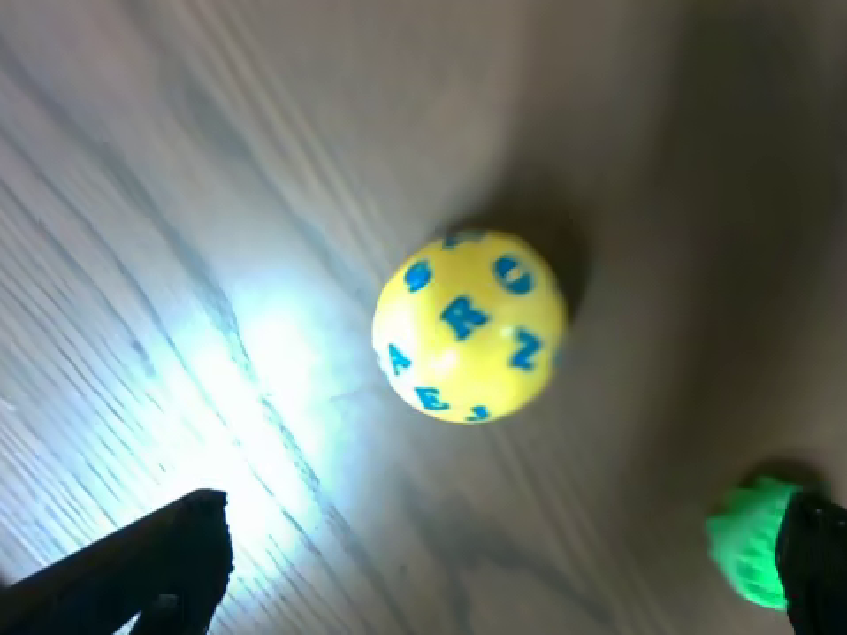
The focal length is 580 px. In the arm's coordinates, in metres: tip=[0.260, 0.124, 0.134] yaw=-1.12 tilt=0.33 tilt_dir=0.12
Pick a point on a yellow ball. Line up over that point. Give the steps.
Yellow ball: at (469, 317)
Spot straight below the gripper: (462, 390)
Gap right in the image: about 0.001 m
Gap up in the image: about 0.023 m
Image right, in the arm's axes = (cos(yaw), sin(yaw)) = (cos(-1.12), sin(-1.12)) = (0.436, -0.900)
Image up, in the arm's axes = (-sin(yaw), cos(yaw)) = (0.900, 0.436)
Move = gap right * image right + gap up * image up = 0.001 * (0.436, -0.900) + 0.023 * (0.900, 0.436) = (0.021, 0.009) m
Goal = tip + move = (0.260, 0.124) + (0.021, 0.009) = (0.281, 0.133) m
Length of the move = sqrt(0.021^2 + 0.009^2) = 0.023 m
Lined up to begin with (within 0.02 m)? 0.023 >= 0.02, so no
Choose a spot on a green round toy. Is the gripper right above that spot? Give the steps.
Green round toy: at (745, 527)
Spot straight below the gripper: (462, 390)
Gap right in the image: about 0.119 m
Gap up in the image: about -0.072 m
Image right, in the arm's axes = (cos(yaw), sin(yaw)) = (cos(-1.12), sin(-1.12)) = (0.436, -0.900)
Image up, in the arm's axes = (-sin(yaw), cos(yaw)) = (0.900, 0.436)
Move = gap right * image right + gap up * image up = 0.119 * (0.436, -0.900) + (-0.072) * (0.900, 0.436) = (-0.013, -0.138) m
Goal = tip + move = (0.260, 0.124) + (-0.013, -0.138) = (0.247, -0.014) m
Length of the move = sqrt((-0.013)^2 + (-0.138)^2) = 0.139 m
Lined up (within 0.02 m)? 0.139 >= 0.02, so no
